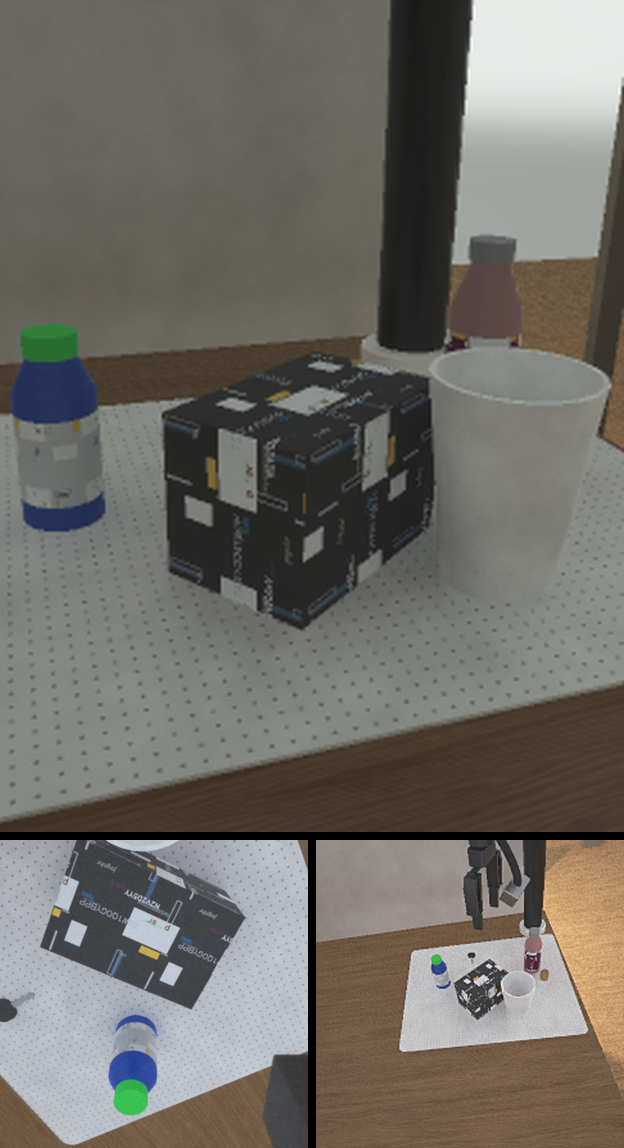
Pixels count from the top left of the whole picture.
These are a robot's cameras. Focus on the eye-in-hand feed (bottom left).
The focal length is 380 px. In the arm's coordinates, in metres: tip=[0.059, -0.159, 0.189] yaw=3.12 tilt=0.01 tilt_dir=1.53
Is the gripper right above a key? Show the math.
Key: pixel (8, 1007)
Going straight down, the gripper lands at: (140, 891)
Error right in the picture ≈ -0.148 m
Error up in the picture ≈ -0.144 m
Picture right, in the arm's axes = (cos(yaw), sin(yaw)) = (cos(3.12), sin(3.12)) = (-1.000, 0.022)
Picture up, in the arm's axes = (-sin(yaw), cos(yaw)) = (-0.022, -1.000)
Move = error right * picture right + error up * picture up = -0.148 * (-1.000, 0.022) + (-0.144) * (-0.022, -1.000) = (0.151, 0.141) m
Goal = tip + move = (0.059, -0.159) + (0.151, 0.141) = (0.210, -0.018) m
Distance to move = sqrt(0.151^2 + 0.141^2) = 0.207 m
Lined up (within 0.02 m)? 0.207 >= 0.02, so no
